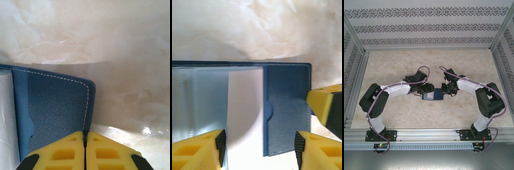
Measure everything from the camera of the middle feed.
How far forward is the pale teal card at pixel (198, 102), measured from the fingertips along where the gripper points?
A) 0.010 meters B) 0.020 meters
B
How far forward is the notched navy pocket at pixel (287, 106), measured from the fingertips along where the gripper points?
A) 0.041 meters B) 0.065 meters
B
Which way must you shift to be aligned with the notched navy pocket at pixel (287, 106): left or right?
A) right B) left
A
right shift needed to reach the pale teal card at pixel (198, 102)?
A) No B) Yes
A
